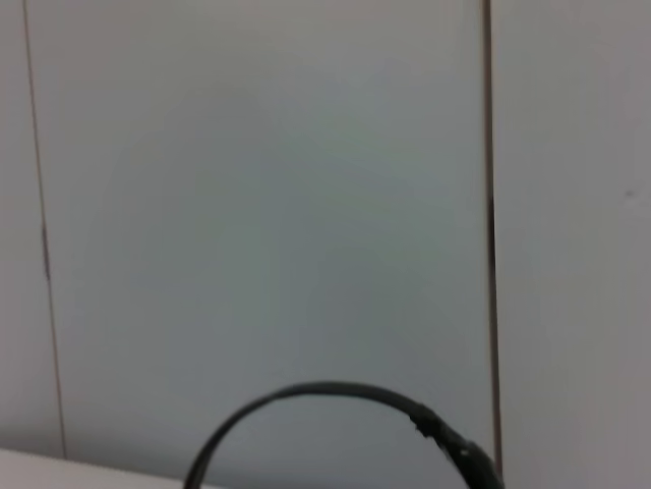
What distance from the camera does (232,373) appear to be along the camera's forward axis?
1.581ft

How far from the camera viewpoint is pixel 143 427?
0.534 meters

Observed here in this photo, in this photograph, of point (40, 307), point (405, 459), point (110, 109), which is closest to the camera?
point (405, 459)

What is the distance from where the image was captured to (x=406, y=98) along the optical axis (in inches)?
15.48

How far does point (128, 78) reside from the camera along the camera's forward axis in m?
0.491

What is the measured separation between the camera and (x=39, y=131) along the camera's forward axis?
0.539 metres

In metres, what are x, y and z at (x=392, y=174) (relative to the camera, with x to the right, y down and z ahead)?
(0.039, -0.047, 0.404)

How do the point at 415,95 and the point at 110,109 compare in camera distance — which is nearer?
the point at 415,95

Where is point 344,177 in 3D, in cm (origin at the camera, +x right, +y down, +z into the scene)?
(0.8, -4.6, 41.9)

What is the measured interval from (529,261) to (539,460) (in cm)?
12.5

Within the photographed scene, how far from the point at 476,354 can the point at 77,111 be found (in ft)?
1.230

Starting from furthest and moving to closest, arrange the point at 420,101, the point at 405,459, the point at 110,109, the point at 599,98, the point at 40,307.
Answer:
the point at 40,307
the point at 110,109
the point at 405,459
the point at 420,101
the point at 599,98

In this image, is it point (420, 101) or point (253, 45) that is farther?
point (253, 45)

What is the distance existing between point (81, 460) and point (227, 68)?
0.378 meters

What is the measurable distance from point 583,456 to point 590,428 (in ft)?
0.062

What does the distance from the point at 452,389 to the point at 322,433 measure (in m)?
0.107

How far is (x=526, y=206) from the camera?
1.211 feet

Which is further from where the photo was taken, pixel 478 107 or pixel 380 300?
pixel 380 300

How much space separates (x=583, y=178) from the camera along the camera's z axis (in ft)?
1.160

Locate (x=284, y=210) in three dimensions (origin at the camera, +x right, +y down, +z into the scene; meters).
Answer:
(-0.035, -0.026, 0.443)

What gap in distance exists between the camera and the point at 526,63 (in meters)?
0.359

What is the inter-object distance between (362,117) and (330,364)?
0.175 metres

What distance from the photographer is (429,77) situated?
1.263 feet
